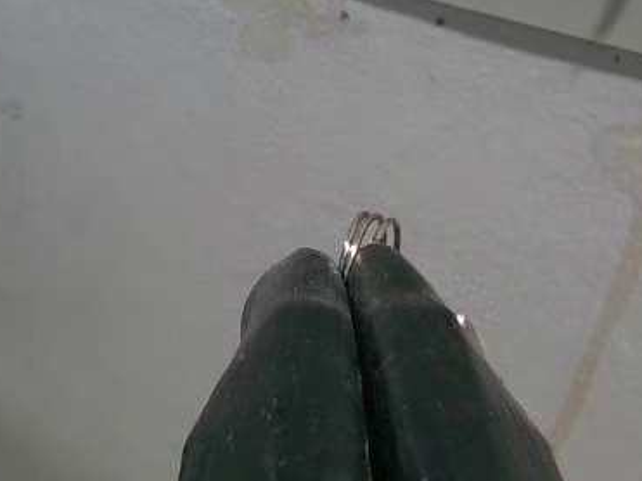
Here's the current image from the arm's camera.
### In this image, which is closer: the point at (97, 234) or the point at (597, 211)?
the point at (597, 211)

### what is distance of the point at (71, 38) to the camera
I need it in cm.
48.8 centimeters

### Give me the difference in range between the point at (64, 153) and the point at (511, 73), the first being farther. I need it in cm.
20.1 centimeters

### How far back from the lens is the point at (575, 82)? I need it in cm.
32.3 centimeters

